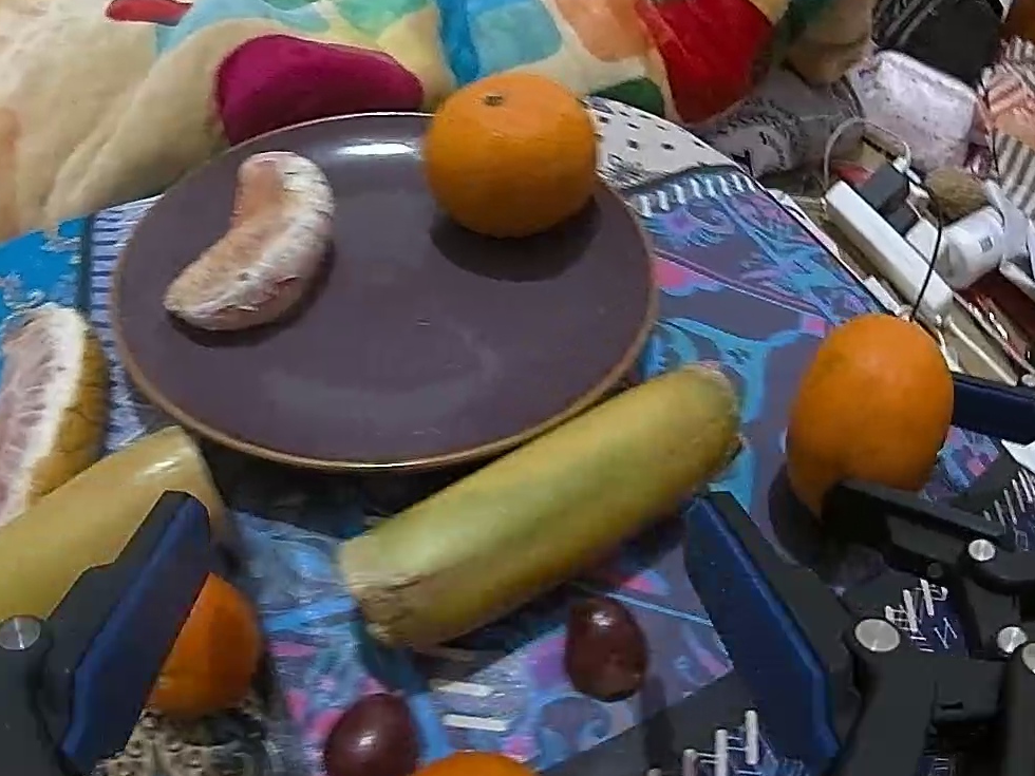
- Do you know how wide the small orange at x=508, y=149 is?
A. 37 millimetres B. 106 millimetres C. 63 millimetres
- C
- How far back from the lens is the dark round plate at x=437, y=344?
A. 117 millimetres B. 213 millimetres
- B
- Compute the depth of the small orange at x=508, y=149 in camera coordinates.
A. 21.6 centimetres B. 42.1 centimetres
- A
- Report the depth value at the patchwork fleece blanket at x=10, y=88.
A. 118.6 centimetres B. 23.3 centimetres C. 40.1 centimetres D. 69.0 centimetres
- C
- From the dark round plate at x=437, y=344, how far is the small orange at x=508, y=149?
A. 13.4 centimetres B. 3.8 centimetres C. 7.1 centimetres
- C
